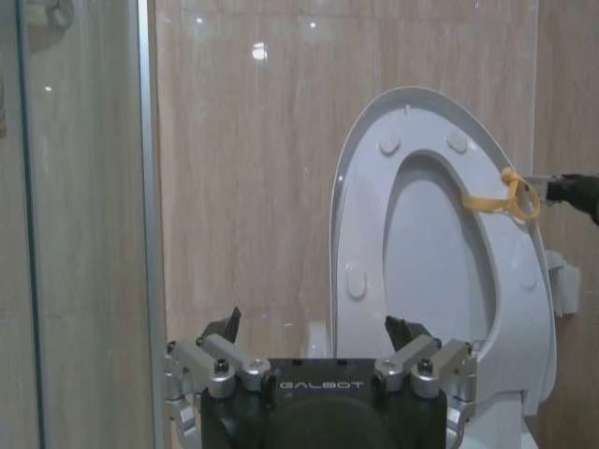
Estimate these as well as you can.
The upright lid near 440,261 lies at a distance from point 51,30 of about 0.991 m.
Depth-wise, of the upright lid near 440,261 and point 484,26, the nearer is the upright lid near 440,261.
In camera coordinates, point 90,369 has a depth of 0.746 m.
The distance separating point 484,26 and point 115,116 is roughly 1.014 m.
